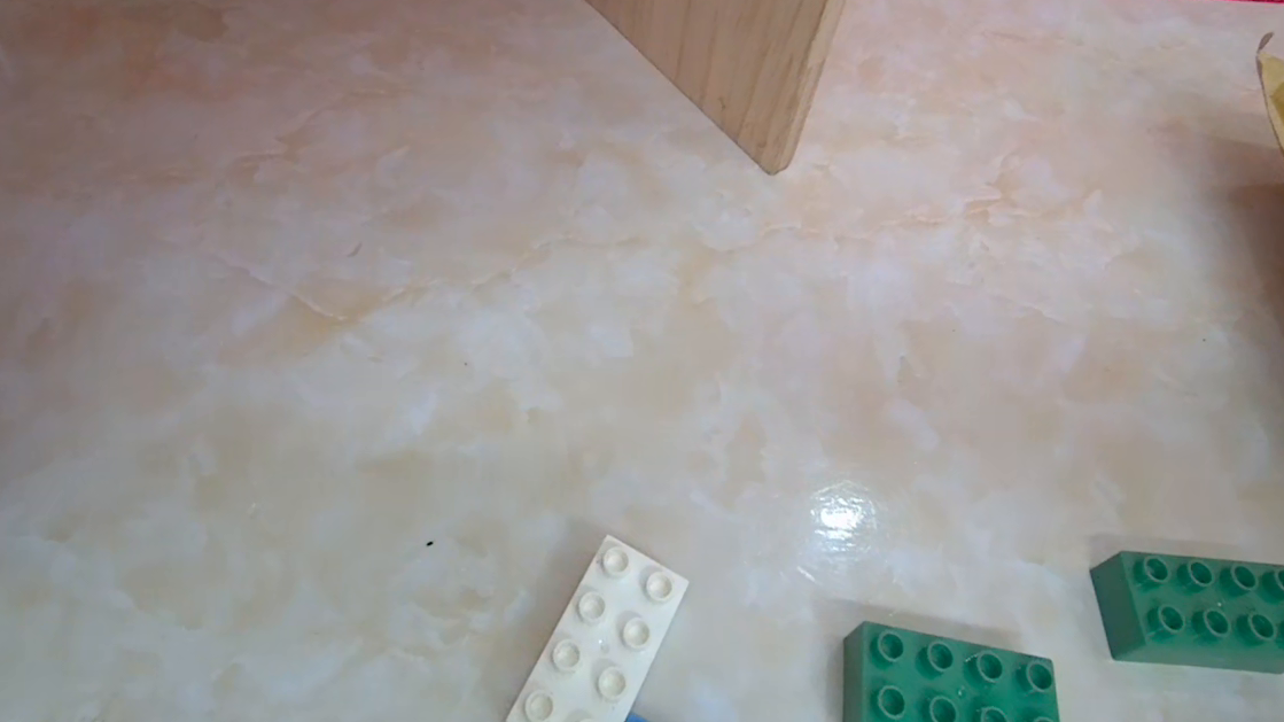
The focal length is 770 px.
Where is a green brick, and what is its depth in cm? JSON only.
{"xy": [936, 695], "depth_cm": 24.4}
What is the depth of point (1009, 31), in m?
0.462
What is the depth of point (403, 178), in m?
0.360
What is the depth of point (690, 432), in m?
0.305
